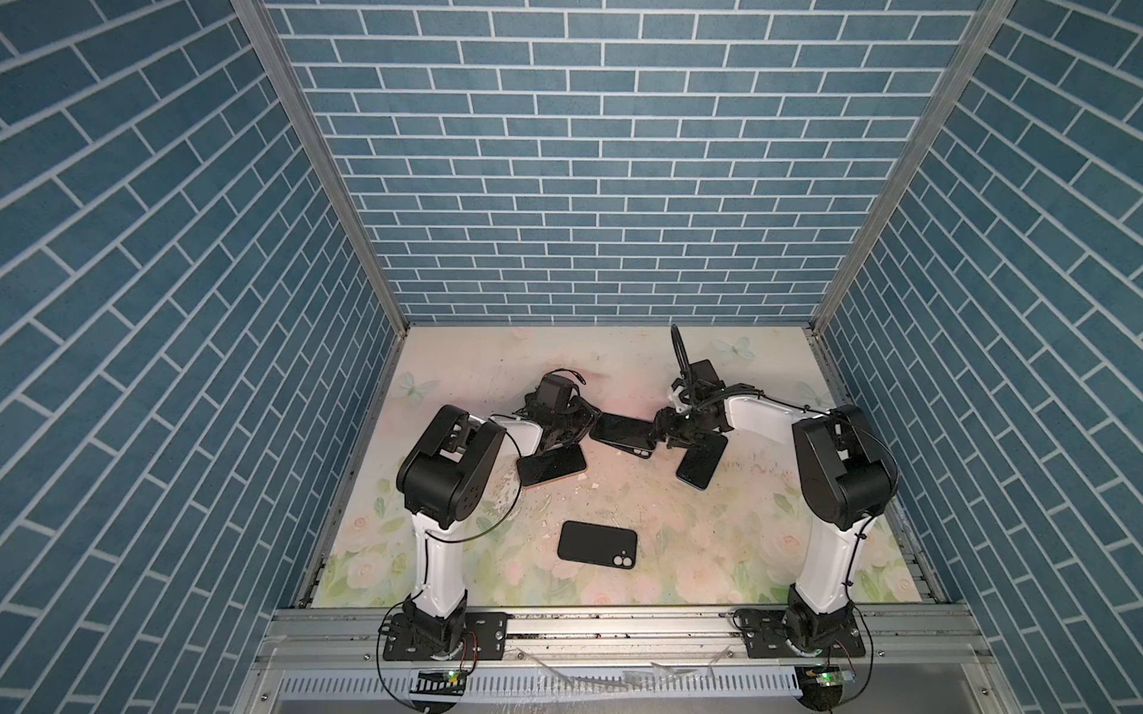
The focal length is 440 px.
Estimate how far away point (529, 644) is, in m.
0.747
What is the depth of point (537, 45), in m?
0.758
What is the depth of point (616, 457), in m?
0.975
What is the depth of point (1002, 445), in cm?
71.4
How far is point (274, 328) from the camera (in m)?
0.773
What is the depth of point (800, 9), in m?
0.723
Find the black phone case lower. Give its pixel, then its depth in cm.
(581, 541), 85.4 cm
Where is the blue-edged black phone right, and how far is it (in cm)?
(696, 469), 96.7 cm
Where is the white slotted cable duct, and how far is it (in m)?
(289, 685), 0.712 m
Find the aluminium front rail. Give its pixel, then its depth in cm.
(281, 638), 75.7 cm
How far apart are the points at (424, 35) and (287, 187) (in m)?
0.369
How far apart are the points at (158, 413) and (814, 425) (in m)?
0.835
